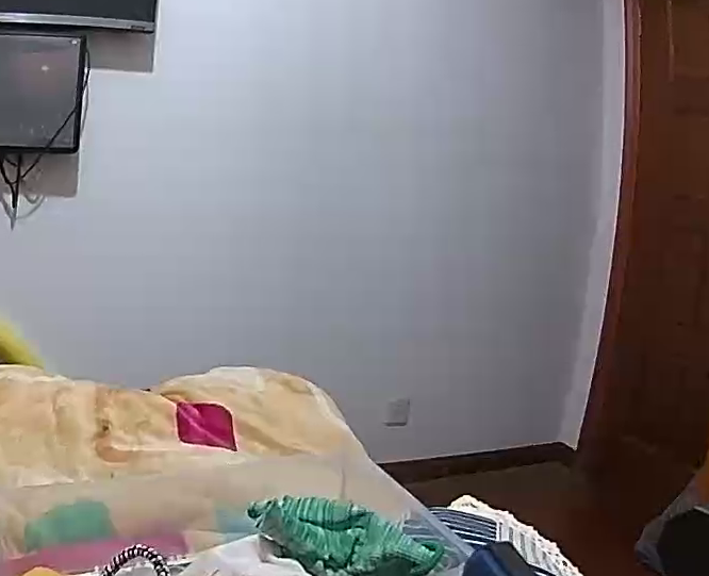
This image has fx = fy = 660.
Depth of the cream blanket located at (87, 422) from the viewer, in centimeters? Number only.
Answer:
79.3
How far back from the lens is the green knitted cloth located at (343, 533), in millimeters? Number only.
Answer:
344
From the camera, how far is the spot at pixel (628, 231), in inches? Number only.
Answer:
92.3
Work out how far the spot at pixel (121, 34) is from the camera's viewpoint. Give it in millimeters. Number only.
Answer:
1482
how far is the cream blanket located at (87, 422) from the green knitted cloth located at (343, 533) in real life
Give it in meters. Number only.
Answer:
0.567
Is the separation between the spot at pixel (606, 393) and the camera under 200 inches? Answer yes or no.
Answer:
Yes
